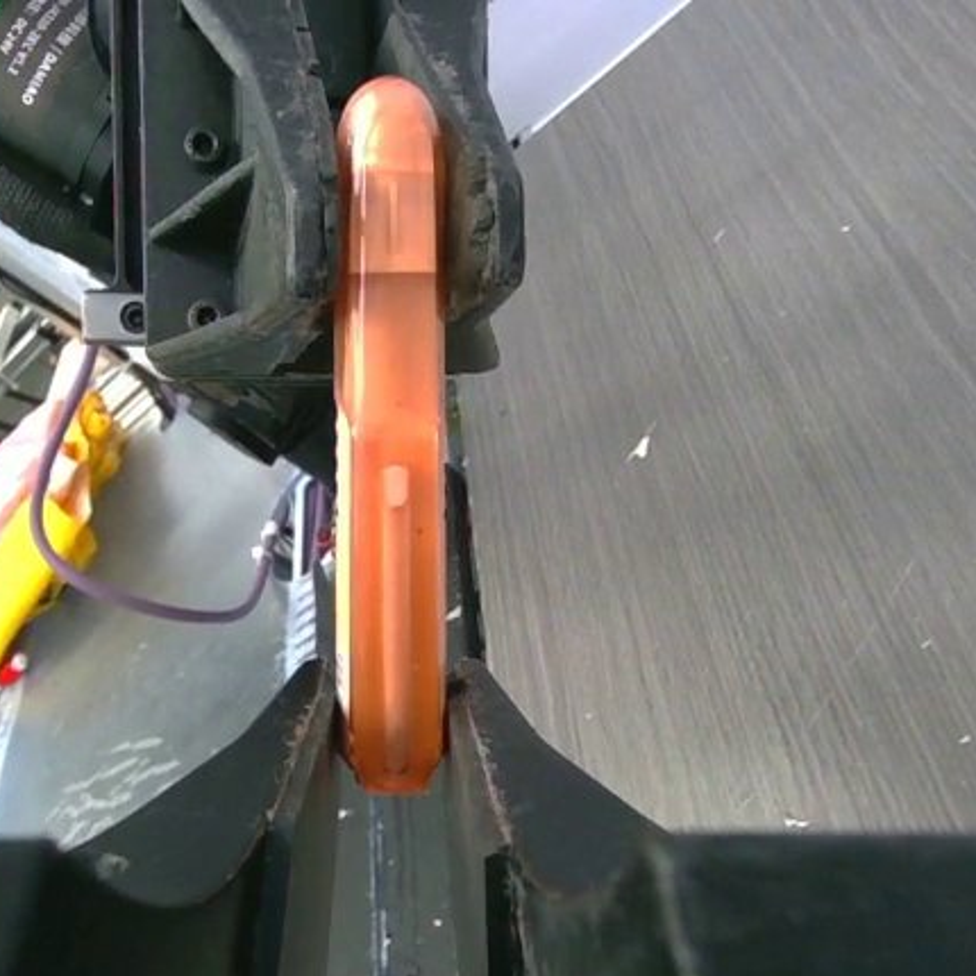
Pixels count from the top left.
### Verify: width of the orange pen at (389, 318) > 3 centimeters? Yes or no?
No.

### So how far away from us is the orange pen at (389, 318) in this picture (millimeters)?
~112 millimeters.

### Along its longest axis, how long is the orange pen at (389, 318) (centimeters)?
~8.5 centimeters.

